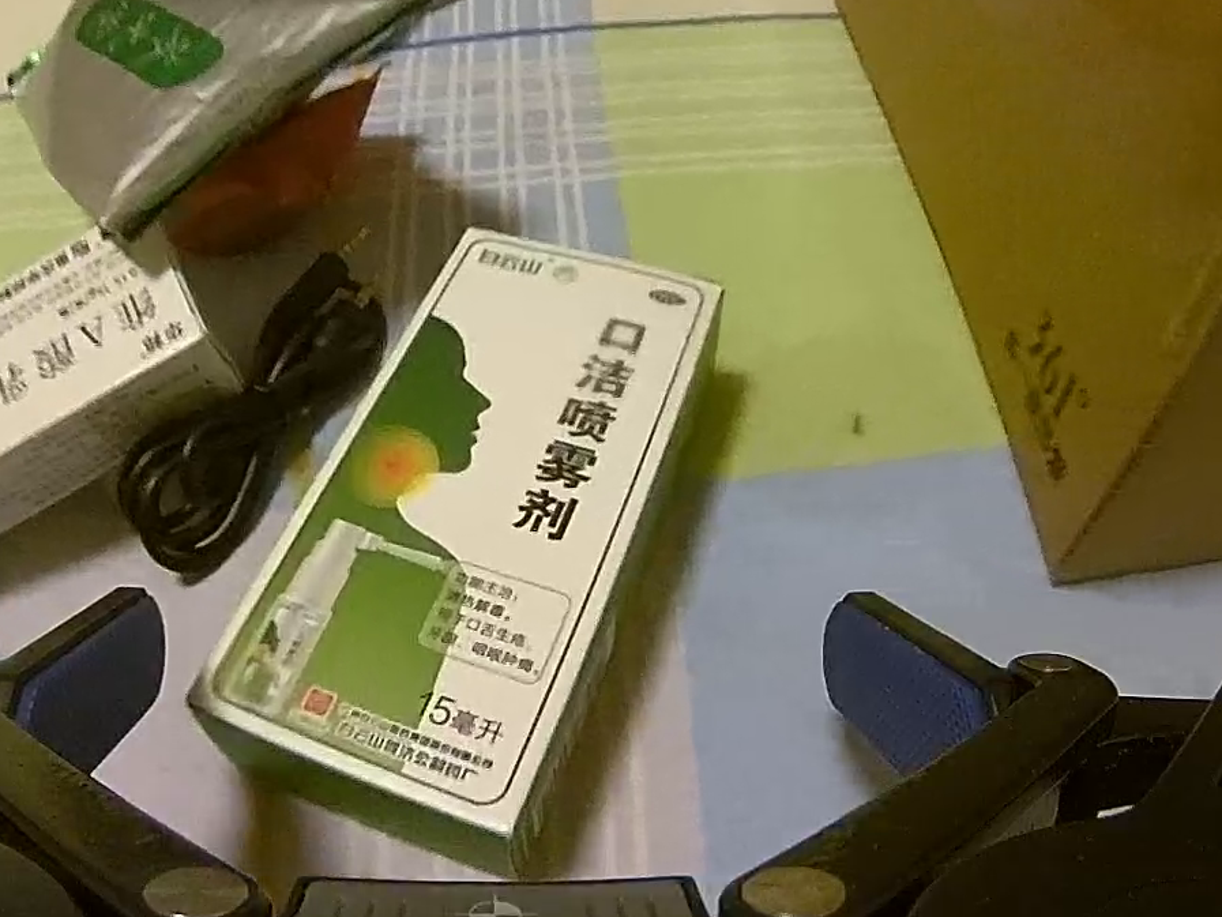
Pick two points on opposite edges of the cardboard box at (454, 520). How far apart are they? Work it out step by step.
Actual size ≈ 5.6 cm
Opposite edges: (322, 469), (622, 586)
Size in the image = sqrt((622 - 322)^2 + (586 - 469)^2) = 322 px
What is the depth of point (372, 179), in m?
0.267
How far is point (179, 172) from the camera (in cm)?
20.0
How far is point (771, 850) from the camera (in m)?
0.152
